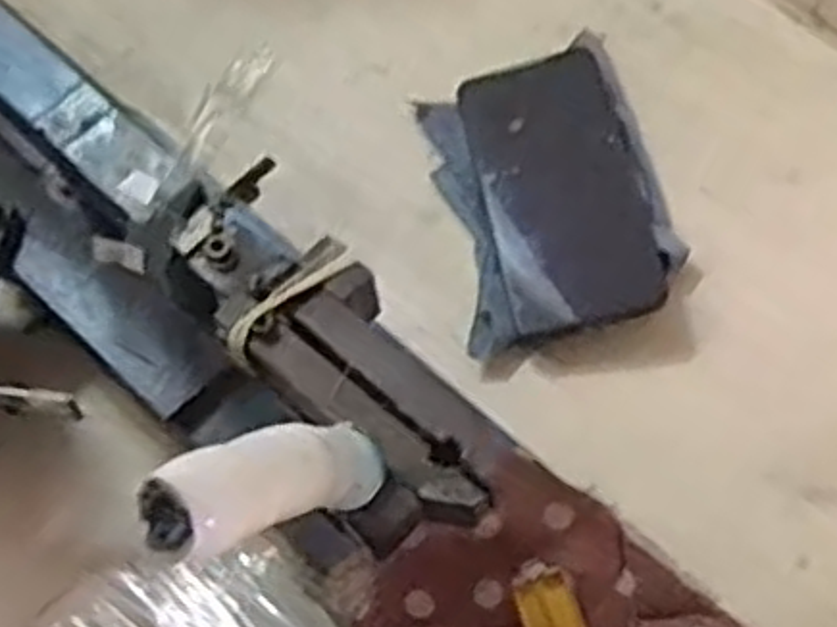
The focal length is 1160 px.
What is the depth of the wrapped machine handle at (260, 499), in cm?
32.3
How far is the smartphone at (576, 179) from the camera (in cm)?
59.7
